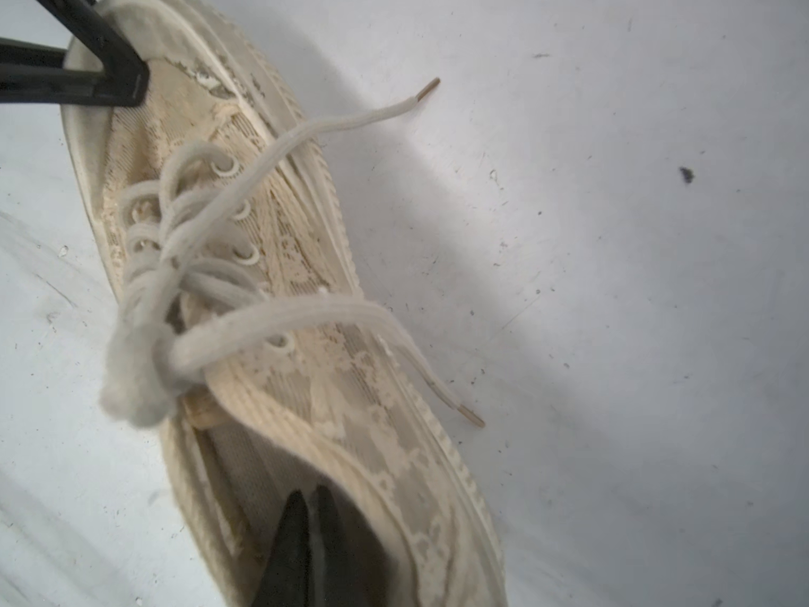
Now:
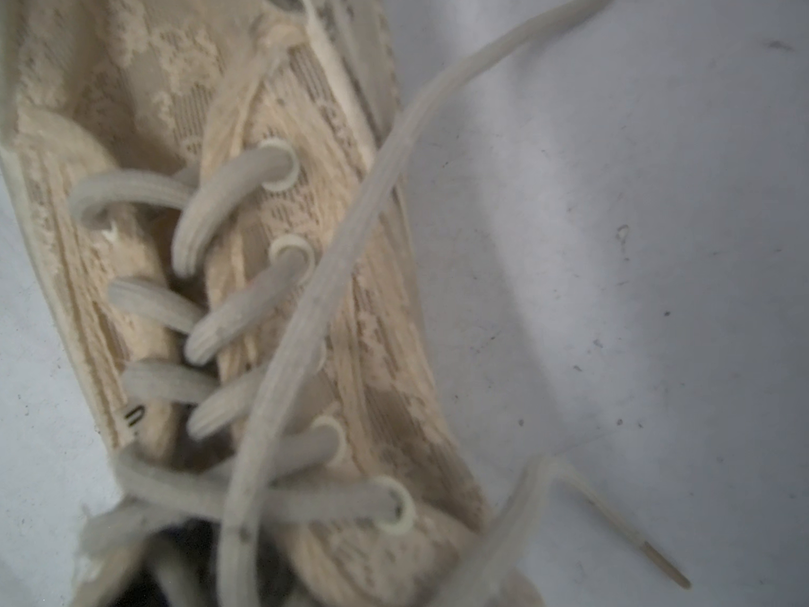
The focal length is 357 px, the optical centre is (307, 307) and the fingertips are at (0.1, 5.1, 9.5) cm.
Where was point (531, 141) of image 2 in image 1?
[420, 142]
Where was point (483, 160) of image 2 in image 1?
[394, 159]
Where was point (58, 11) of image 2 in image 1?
[123, 145]
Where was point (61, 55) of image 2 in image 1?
[125, 165]
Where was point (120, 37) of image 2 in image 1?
[154, 152]
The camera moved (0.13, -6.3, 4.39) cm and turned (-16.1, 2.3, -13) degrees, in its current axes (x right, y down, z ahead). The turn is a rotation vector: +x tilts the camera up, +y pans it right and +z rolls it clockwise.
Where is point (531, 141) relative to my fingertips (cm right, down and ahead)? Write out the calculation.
In image 1: (420, 142)
Lens distortion: small, but non-square pixels can throw off triangulation
Estimated depth ≈ 11.4 cm
Right of the camera ≈ 7.2 cm
Down from the camera ≈ -4.9 cm
From the fingertips = (right, down, depth) - fingertips = (7.2, -4.9, 11.4) - (0.1, 5.1, 9.5) = (7.1, -10.0, 1.9) cm
Would the fingertips close on that exact spot? no
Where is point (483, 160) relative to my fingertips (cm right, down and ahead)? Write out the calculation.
In image 1: (394, 159)
Lens distortion: small
Without the rotation = (394, 159) rotated by (16.1, -2.3, 13) degrees = (441, 53)
Disparity in y = 53 - 160 = -107 px
Pixels from centre = 53 - 307 = -254 px
Depth = (focal length · move down - pixels from centre · move ahead) / disparity = (357 · (-6.3) - (-254) · 4.39) / (-107) = (-2249.1 - (-1115.06)) / (-107) = -1134.04 / (-107) = 10.6 cm
Right of the camera ≈ 5.2 cm
Down from the camera ≈ -4.1 cm
From the fingertips = (right, down, depth) - fingertips = (5.2, -4.1, 10.6) - (0.1, 5.1, 9.5) = (5.1, -9.2, 1.1) cm
Would the fingertips close on that exact spot? no
